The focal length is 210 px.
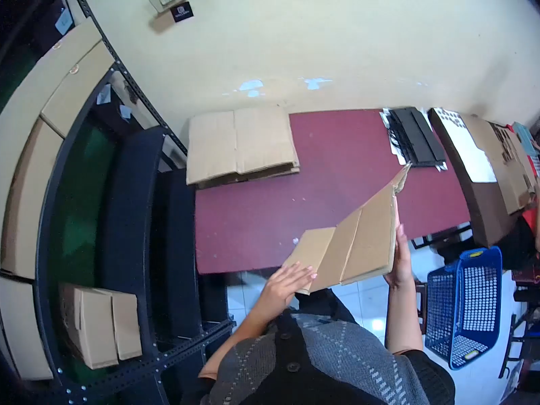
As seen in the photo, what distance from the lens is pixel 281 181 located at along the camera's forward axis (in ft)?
2.525

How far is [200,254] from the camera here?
2.280 ft

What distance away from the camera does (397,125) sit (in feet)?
2.569

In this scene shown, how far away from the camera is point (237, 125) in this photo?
77.9cm

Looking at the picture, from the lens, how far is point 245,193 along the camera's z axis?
0.763 meters

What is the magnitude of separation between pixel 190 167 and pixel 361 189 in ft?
2.098

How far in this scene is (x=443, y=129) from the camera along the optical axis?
75.3 cm

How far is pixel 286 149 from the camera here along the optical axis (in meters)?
0.724

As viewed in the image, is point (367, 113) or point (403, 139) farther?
point (367, 113)

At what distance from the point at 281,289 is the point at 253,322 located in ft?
0.328

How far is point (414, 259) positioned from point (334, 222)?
1160mm

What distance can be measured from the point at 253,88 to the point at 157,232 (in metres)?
0.767

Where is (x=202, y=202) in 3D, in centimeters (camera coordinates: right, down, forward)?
(-26.2, -0.2, 77.4)

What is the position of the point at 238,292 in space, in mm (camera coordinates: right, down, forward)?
(-232, 636, 1357)

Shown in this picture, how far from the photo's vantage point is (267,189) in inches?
30.02

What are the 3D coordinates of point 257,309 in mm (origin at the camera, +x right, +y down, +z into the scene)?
(-29, 229, 401)

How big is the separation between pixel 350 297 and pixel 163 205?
1.259 meters

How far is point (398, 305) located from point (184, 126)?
1053 millimetres

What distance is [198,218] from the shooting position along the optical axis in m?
0.748
